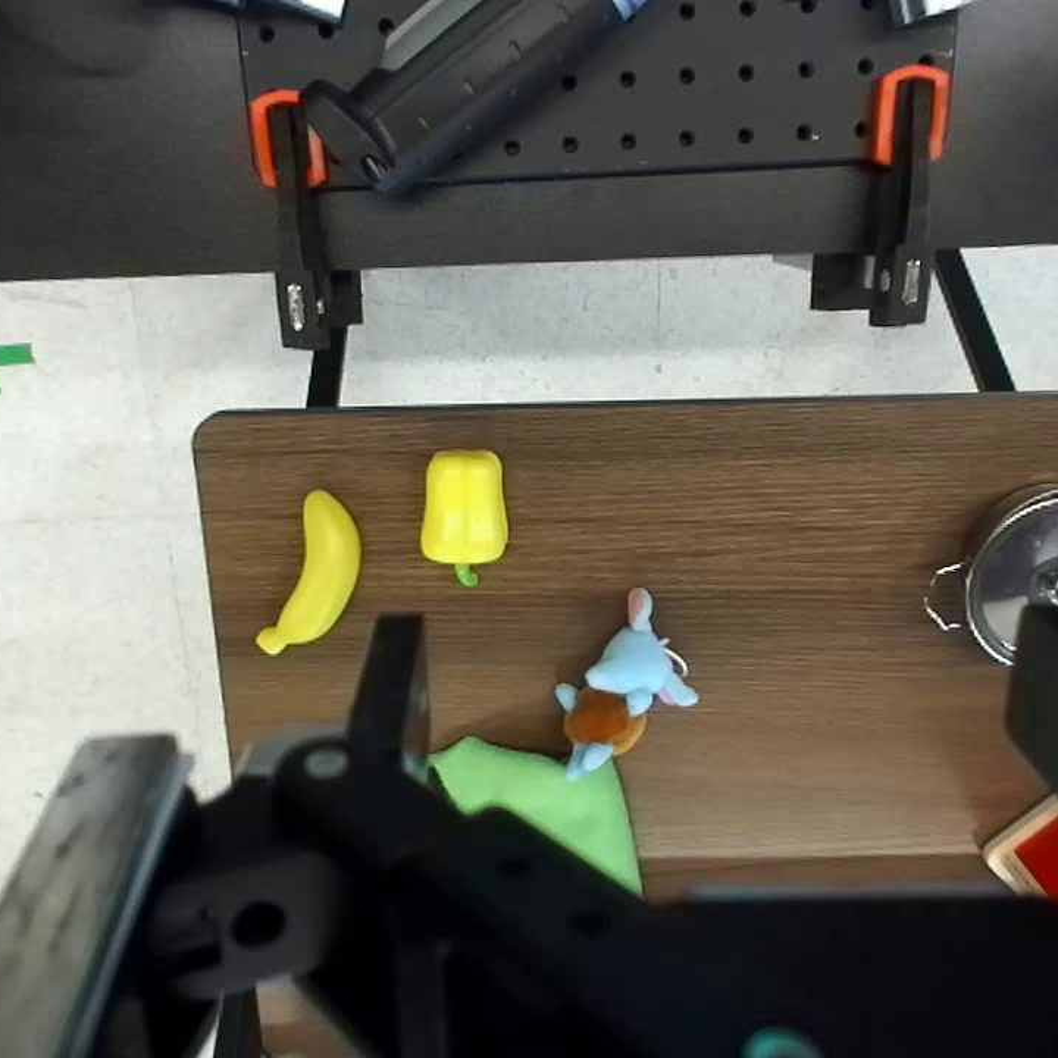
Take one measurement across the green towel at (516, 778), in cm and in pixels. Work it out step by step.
Real span ≈ 12.2 cm
Edge pixels: (450, 746), (631, 834)
Apparent span = √((631 - 450)² + (834 - 746)²) = 201 px
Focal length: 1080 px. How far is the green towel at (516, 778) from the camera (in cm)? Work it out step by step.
Depth = focal length · real span / apparent span = 1080 · 12.2 / 201 = 65.6 cm
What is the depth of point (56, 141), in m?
0.485
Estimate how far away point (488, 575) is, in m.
0.598
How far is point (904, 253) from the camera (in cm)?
45.5
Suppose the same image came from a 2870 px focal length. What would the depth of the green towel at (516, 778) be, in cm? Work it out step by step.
Depth = focal length · real span / apparent span = 2870 · 12.2 / 201 = 174.2 cm
